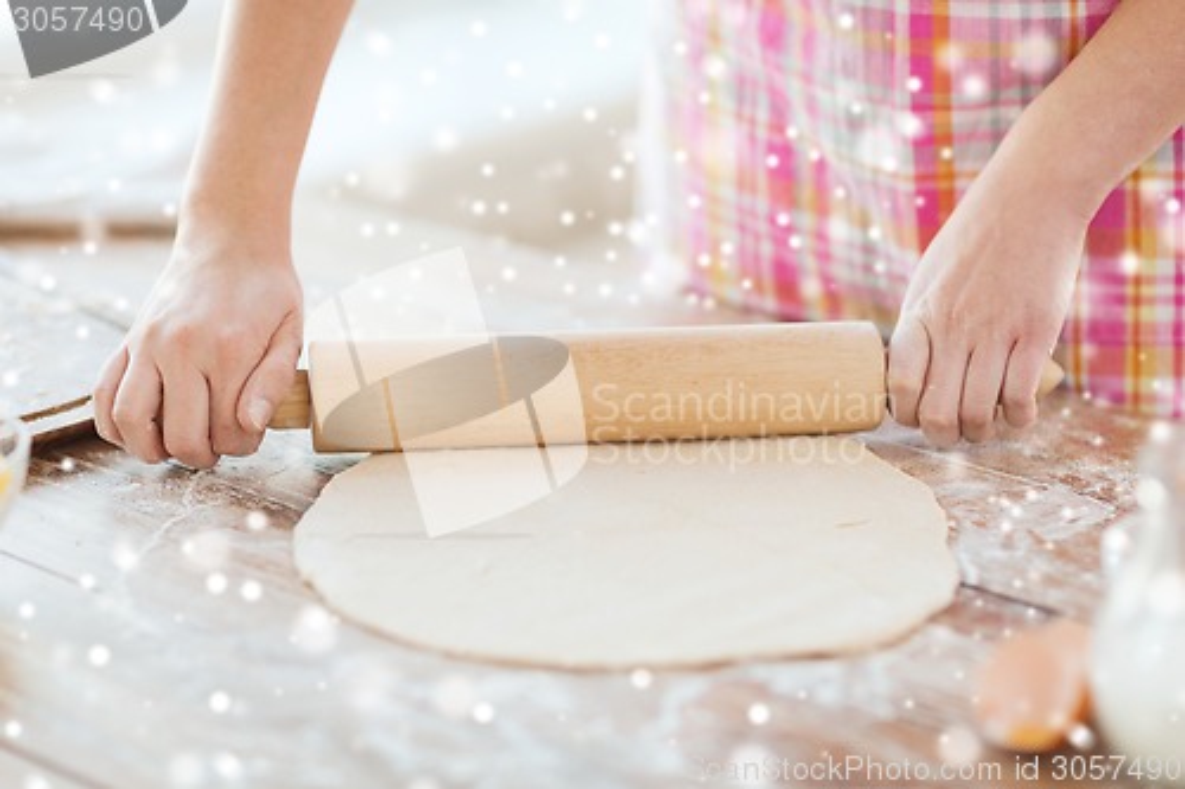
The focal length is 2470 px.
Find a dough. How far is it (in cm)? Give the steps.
Position in the image: (643, 557)
Endpoints: (302, 567), (946, 548)
Apparent size = √((946 - 302)² + (567 - 548)²) = 644 px
Real size ≈ 25.6 cm
Depth = focal length · real size / apparent size = 2470 · 25.6 / 644 = 98.2 cm
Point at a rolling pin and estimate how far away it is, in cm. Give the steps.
Position in the image: (591, 387)
Endpoints: (278, 408), (1060, 373)
Apparent size = √((1060 - 278)² + (408 - 373)²) = 783 px
Real size ≈ 34.2 cm
Depth = focal length · real size / apparent size = 2470 · 34.2 / 783 = 107.9 cm
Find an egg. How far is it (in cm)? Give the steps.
Position in the image: (1034, 688)
Endpoints: (998, 745), (1077, 624)
Apparent size = √((1077 - 998)² + (745 - 624)²) = 145 px
Real size ≈ 5.0 cm
Depth = focal length · real size / apparent size = 2470 · 5.0 / 145 = 85.2 cm
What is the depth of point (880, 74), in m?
1.22
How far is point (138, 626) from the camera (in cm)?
93.9
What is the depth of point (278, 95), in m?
1.12
